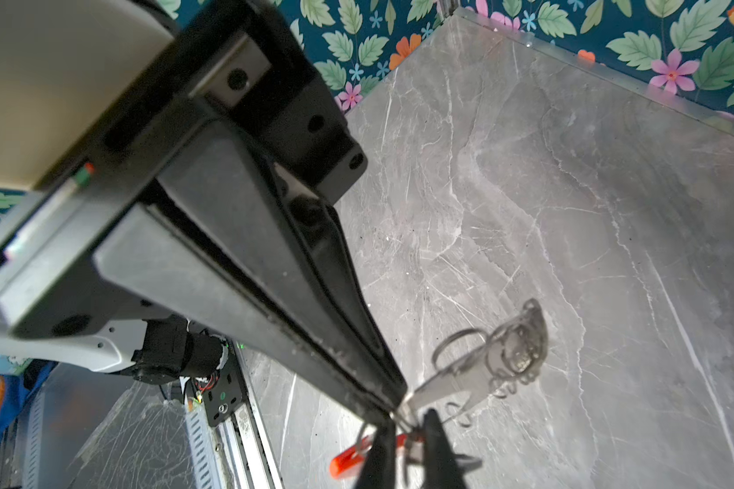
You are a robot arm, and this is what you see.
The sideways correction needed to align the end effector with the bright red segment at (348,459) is 2.8 centimetres left.
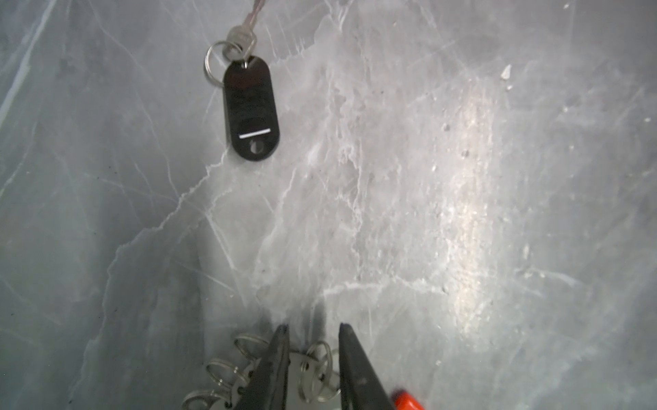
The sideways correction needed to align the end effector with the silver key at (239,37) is 3.4 centimetres left.
